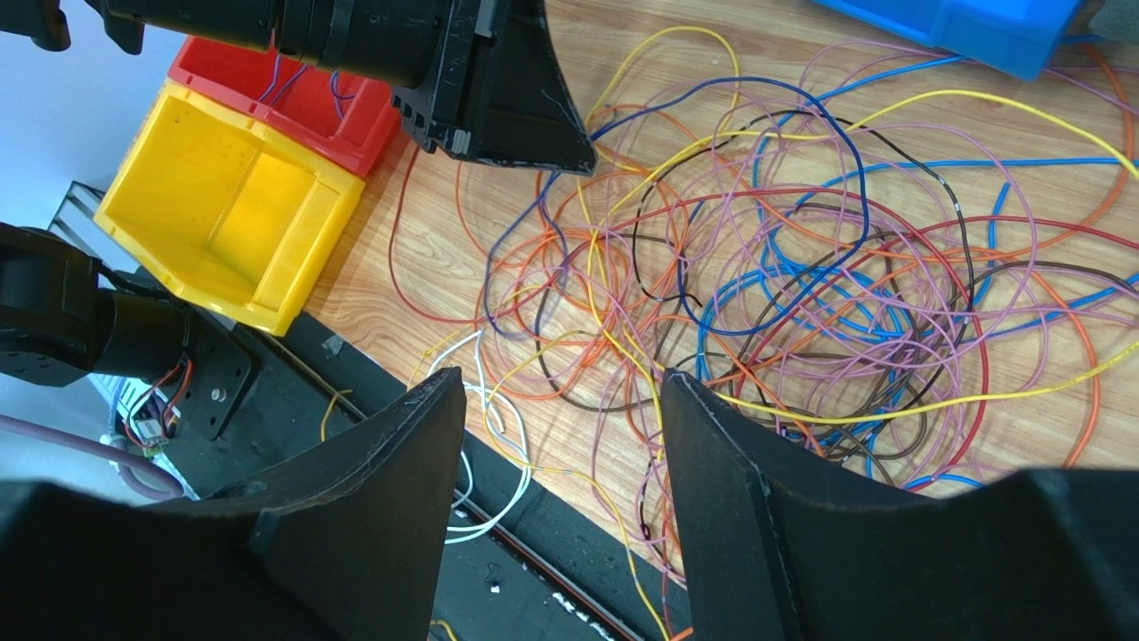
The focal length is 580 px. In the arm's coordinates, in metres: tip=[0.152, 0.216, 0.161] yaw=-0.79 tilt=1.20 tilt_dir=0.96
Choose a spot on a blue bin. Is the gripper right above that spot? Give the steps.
Blue bin: at (1002, 32)
Spot straight below the gripper: (693, 430)
Offset right in the picture ≈ 0.139 m
Offset up in the picture ≈ 0.139 m
Picture right, in the arm's axes = (cos(yaw), sin(yaw)) = (cos(-0.79), sin(-0.79)) = (0.704, -0.710)
Picture up, in the arm's axes = (-sin(yaw), cos(yaw)) = (0.710, 0.704)
Move = offset right · picture right + offset up · picture up = 0.139 · (0.704, -0.710) + 0.139 · (0.710, 0.704) = (0.197, -0.001) m
New position = tip + move = (0.152, 0.216) + (0.197, -0.001) = (0.349, 0.215) m
Distance to move = √(0.197² + (-0.001)²) = 0.197 m
Lined up (within 0.02 m)? 0.197 ≥ 0.02, so no
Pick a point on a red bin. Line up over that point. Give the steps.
Red bin: at (254, 81)
Spot straight below the gripper: (693, 430)
Offset right in the picture ≈ -0.326 m
Offset up in the picture ≈ 0.286 m
Picture right, in the arm's axes = (cos(yaw), sin(yaw)) = (cos(-0.79), sin(-0.79)) = (0.704, -0.710)
Picture up, in the arm's axes = (-sin(yaw), cos(yaw)) = (0.710, 0.704)
Move = offset right · picture right + offset up · picture up = -0.326 · (0.704, -0.710) + 0.286 · (0.710, 0.704) = (-0.026, 0.433) m
New position = tip + move = (0.152, 0.216) + (-0.026, 0.433) = (0.126, 0.649) m
Distance to move = √((-0.026)² + 0.433²) = 0.434 m
Lined up to begin with (within 0.02 m)? 0.434 ≥ 0.02, so no
